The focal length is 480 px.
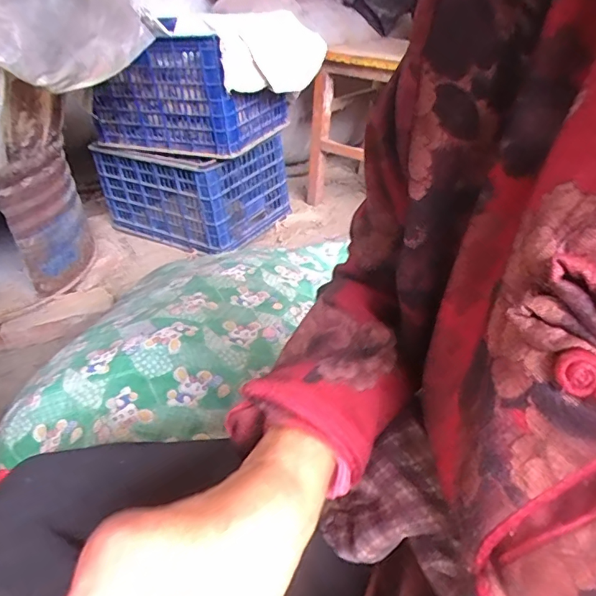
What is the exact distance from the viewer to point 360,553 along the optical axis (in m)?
0.244

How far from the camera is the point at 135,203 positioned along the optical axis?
1472 mm

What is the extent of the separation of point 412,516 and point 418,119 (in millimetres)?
174

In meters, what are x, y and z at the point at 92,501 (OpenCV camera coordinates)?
(-0.128, 0.127, 0.302)

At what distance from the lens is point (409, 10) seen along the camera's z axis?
1798 mm

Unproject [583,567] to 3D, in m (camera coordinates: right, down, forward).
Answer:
(0.076, 0.071, 0.128)

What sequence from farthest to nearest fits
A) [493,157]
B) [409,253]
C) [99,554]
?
[409,253], [493,157], [99,554]

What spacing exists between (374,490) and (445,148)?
16.9 cm

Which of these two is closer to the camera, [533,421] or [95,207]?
[533,421]

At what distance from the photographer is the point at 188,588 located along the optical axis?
0.564 ft

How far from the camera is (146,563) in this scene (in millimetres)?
169

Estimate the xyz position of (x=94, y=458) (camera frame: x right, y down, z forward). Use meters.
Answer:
(-0.138, 0.109, 0.330)

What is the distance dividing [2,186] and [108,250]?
394mm

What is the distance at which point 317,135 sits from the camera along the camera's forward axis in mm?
1436

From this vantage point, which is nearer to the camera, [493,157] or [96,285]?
[493,157]

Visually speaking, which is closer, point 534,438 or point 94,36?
point 534,438

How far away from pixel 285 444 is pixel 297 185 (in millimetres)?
1584

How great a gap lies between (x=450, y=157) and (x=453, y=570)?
177mm

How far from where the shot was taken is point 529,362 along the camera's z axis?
0.140 meters

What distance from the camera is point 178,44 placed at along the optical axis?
107.7 centimetres

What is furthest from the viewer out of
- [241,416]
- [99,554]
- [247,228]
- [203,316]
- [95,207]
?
[95,207]

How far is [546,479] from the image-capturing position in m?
0.138

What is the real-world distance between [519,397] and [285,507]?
104 mm
